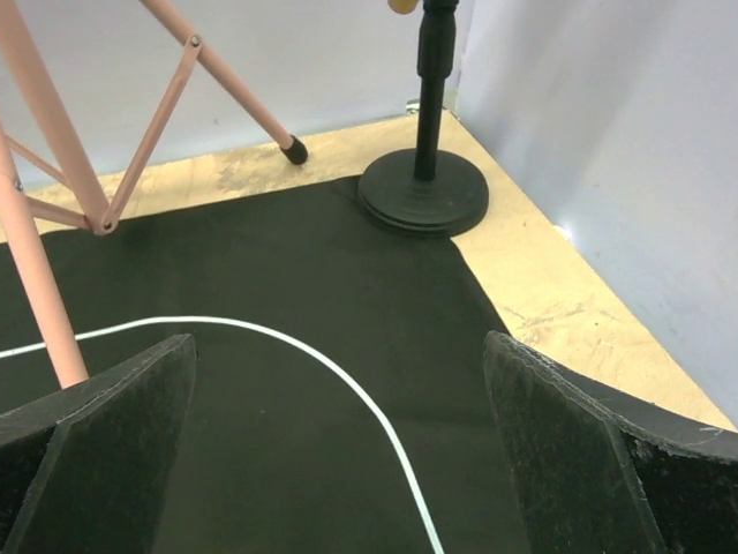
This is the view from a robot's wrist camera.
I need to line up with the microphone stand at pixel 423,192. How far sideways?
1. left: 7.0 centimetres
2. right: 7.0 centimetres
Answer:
2. right: 7.0 centimetres
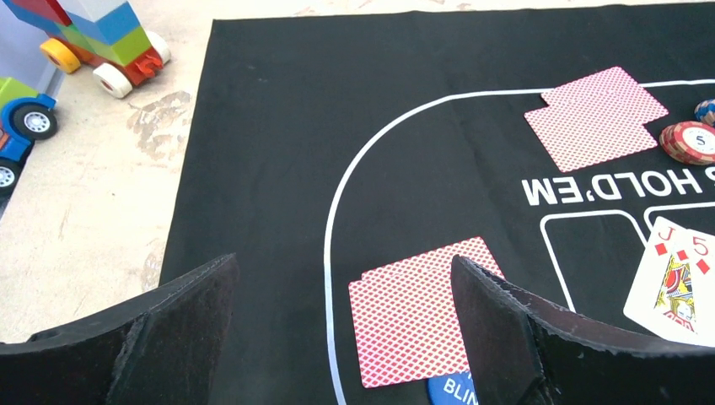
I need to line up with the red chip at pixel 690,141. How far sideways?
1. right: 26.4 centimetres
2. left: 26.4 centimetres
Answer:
1. right: 26.4 centimetres
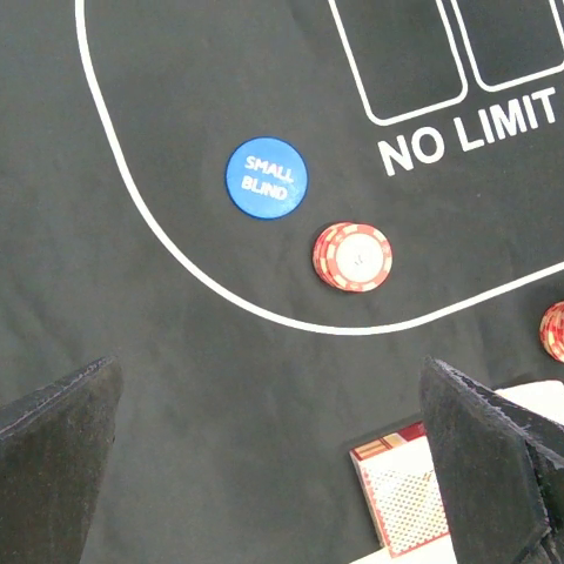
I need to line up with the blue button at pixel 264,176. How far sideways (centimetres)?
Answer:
Left: 1.1 centimetres
